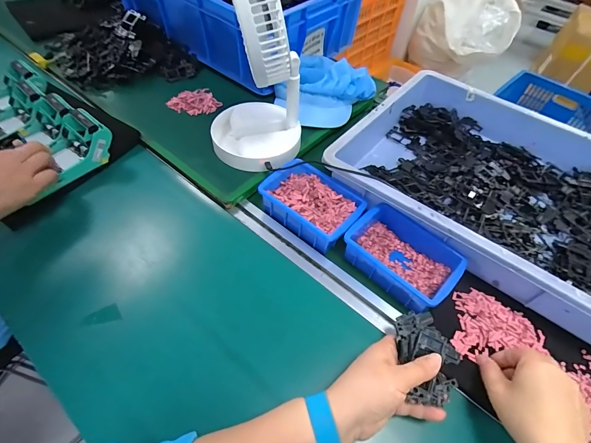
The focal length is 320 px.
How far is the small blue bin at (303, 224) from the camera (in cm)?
51.5
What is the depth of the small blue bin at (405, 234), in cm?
46.8
